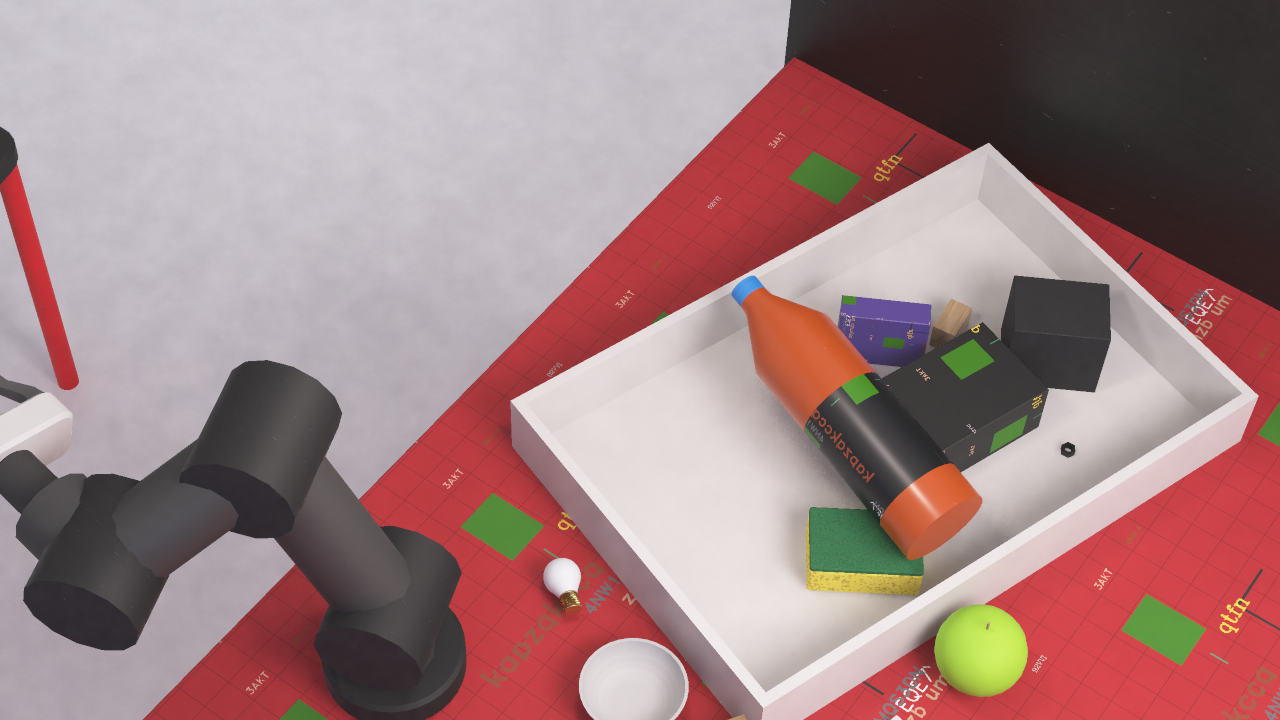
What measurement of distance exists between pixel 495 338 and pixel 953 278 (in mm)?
895

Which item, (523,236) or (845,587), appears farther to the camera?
(523,236)

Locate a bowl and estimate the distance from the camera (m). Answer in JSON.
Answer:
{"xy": [633, 682], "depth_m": 2.051}

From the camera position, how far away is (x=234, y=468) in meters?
1.764

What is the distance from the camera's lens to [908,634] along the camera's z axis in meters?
2.050

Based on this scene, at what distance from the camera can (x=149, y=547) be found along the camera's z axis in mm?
1807

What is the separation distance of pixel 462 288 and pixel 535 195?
7.83 inches

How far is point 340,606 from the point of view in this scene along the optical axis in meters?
1.922

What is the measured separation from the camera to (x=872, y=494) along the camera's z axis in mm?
2062

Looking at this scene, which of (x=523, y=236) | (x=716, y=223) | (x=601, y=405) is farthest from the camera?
(x=523, y=236)

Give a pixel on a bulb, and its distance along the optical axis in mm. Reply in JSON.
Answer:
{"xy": [564, 583], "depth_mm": 2084}

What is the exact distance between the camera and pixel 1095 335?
2.200m

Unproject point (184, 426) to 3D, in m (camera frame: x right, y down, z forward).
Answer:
(-0.600, 0.088, 2.974)

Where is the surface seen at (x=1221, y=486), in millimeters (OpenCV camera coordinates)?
(568, 124, 2204)

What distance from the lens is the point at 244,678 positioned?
204.9cm

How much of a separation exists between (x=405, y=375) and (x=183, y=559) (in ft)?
3.982

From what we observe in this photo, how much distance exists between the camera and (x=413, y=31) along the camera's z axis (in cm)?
343.1

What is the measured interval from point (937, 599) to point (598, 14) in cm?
164.7

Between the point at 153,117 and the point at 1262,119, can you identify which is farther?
the point at 153,117
